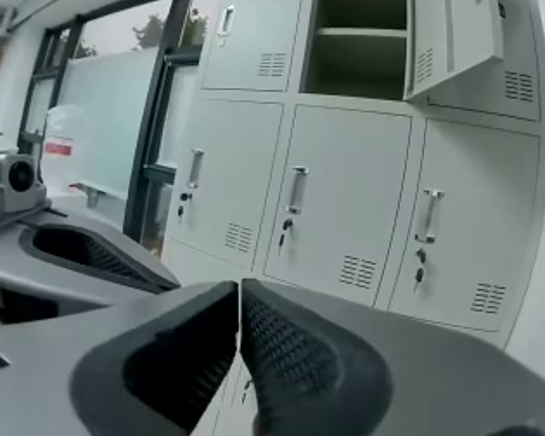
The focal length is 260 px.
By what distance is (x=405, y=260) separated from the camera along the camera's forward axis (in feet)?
1.79

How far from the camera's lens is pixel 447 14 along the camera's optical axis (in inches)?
13.05

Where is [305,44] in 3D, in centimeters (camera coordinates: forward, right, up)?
(54.4, 9.1, 41.1)

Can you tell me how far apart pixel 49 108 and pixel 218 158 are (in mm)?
3078

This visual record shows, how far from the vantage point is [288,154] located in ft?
1.95

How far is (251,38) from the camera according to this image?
0.58m

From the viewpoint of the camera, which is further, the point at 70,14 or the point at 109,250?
the point at 70,14

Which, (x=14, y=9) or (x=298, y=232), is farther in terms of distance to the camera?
(x=14, y=9)

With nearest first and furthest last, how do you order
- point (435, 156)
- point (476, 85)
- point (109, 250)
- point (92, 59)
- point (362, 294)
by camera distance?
point (109, 250)
point (476, 85)
point (435, 156)
point (362, 294)
point (92, 59)

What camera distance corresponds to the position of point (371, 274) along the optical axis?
22.46 inches

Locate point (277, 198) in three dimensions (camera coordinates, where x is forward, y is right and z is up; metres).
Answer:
(0.616, 0.012, 0.045)

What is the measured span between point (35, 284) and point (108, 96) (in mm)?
2524

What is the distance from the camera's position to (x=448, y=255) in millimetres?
515

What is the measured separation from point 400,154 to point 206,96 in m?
0.51

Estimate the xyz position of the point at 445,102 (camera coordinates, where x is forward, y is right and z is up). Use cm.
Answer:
(45.9, 36.0, 21.0)

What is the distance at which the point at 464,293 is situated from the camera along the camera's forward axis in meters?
0.51

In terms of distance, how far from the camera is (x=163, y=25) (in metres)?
1.62

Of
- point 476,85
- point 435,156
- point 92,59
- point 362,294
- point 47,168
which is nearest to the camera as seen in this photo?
point 476,85

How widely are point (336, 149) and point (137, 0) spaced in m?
2.54

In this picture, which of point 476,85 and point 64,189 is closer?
point 476,85

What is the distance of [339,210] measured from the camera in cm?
57.3

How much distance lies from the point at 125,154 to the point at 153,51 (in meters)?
0.89

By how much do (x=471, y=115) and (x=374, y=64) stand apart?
0.36 m
